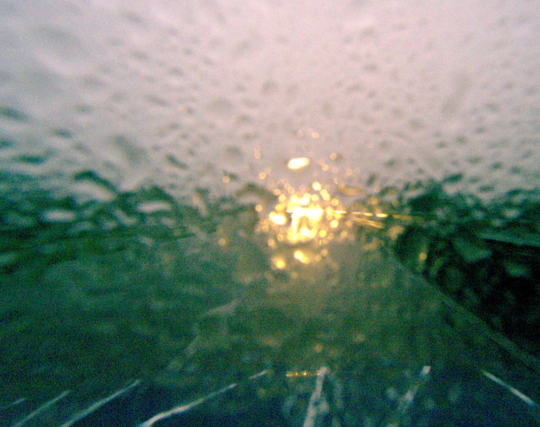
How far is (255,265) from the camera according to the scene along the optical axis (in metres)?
10.0

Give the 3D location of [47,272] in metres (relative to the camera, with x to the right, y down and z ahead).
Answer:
(-6.96, 1.91, 11.41)

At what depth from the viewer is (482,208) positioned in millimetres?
36416

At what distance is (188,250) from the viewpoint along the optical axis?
49.9 feet

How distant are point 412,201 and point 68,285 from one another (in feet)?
208

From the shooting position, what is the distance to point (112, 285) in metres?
8.49

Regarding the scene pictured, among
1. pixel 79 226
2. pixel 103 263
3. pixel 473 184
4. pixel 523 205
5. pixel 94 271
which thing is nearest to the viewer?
pixel 94 271

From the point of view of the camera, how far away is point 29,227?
50597 millimetres

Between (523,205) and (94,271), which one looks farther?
(523,205)

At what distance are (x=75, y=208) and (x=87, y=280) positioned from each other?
53837 millimetres

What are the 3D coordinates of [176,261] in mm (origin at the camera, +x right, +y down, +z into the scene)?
(-3216, 1754, 11915)

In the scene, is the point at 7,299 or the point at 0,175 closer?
the point at 7,299

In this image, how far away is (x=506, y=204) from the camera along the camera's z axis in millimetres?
32035

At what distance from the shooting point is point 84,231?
47890 mm

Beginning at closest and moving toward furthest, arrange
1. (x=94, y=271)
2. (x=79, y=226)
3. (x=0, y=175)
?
(x=94, y=271), (x=0, y=175), (x=79, y=226)

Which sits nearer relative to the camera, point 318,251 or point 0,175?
point 318,251

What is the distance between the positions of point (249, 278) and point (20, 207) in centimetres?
5049

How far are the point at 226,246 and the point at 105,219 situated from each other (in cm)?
5181

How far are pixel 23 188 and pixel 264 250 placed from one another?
1948 inches

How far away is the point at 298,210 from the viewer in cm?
5388

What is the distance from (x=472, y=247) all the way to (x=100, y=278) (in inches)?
402

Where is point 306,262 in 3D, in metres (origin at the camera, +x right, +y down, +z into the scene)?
(1.28, 1.56, 9.77)

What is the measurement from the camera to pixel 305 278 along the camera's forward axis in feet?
24.6
